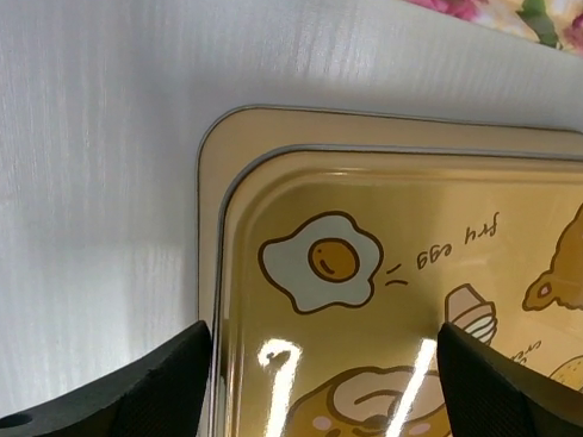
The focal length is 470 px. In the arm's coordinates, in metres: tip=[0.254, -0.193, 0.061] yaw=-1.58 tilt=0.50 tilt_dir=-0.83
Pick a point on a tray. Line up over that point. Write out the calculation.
Tray: at (549, 18)
Where the gripper would land: (323, 337)
Error right in the image ≈ 0.103 m
Error up in the image ≈ 0.087 m
Image right, in the arm's axes = (cos(yaw), sin(yaw)) = (cos(-1.58), sin(-1.58)) = (-0.009, -1.000)
Image up, in the arm's axes = (-sin(yaw), cos(yaw)) = (1.000, -0.009)
Move = error right * image right + error up * image up = 0.103 * (-0.009, -1.000) + 0.087 * (1.000, -0.009) = (0.086, -0.104) m
New position = tip + move = (0.254, -0.193) + (0.086, -0.104) = (0.340, -0.297) m
Distance to move = sqrt(0.086^2 + (-0.104)^2) = 0.135 m
Lined up to begin with (within 0.02 m)? 0.135 >= 0.02, so no
